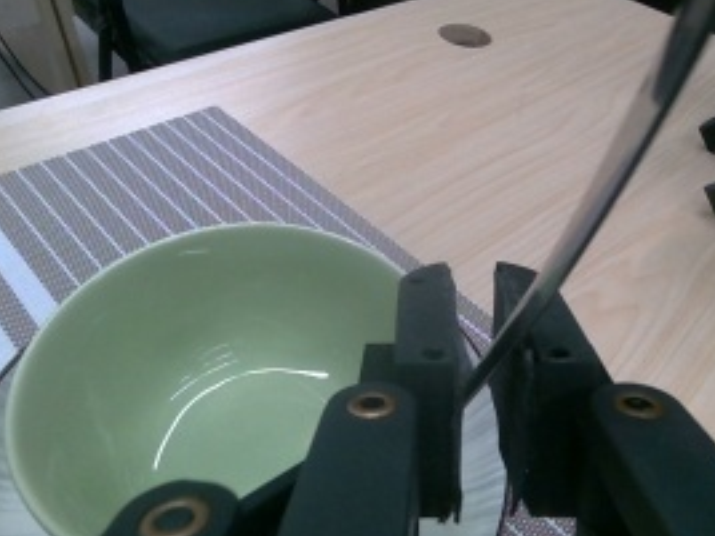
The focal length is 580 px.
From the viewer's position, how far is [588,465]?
2.87 inches

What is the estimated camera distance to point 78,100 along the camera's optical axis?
40.5 cm

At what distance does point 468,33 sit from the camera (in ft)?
1.73

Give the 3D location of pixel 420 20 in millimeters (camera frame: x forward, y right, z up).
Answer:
(540, 60, 232)

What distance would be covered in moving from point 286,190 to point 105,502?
210mm

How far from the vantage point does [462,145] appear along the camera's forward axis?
1.293 ft

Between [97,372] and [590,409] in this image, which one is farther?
[97,372]

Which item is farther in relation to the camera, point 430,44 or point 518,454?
point 430,44

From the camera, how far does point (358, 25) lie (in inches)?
20.48

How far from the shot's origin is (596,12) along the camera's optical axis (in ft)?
1.94

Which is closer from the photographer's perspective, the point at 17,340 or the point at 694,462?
the point at 694,462

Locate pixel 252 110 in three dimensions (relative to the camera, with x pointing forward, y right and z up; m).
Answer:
(0.408, -0.071, 0.108)

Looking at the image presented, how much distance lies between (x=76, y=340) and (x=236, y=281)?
0.183 ft

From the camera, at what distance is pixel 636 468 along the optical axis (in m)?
0.06

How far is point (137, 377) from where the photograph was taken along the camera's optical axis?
205mm

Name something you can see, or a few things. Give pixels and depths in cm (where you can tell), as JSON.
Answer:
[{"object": "bowl", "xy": [185, 358], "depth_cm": 22.0}, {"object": "utensil", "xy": [638, 132]}]

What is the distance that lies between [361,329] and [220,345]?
0.181 ft

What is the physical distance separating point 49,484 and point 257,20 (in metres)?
1.02
